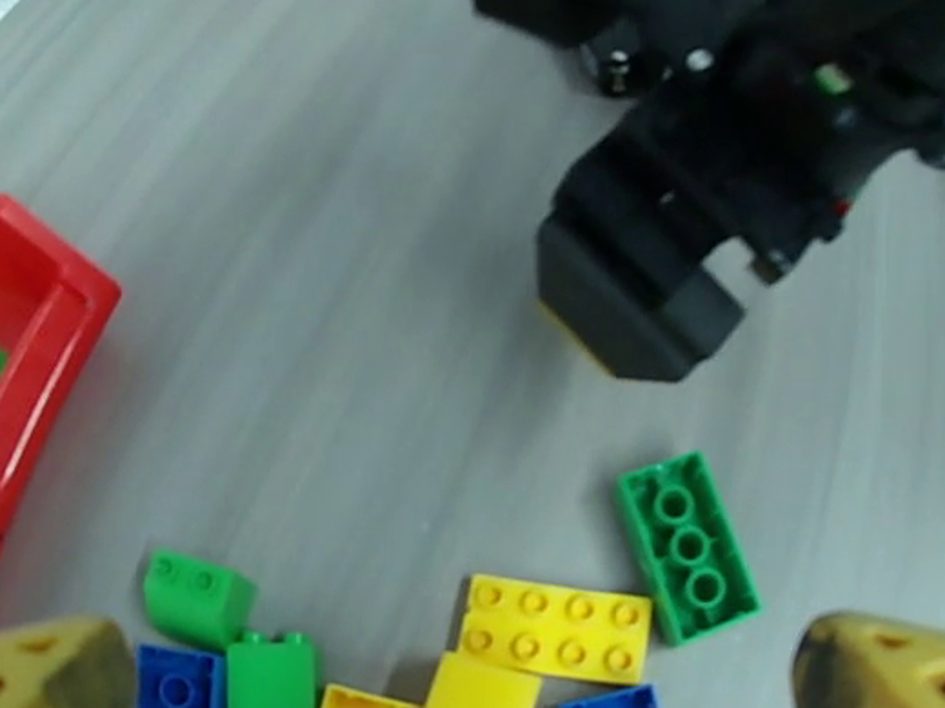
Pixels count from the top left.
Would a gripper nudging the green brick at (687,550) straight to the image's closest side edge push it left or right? Right.
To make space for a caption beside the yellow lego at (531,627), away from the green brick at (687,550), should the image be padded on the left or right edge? Left.
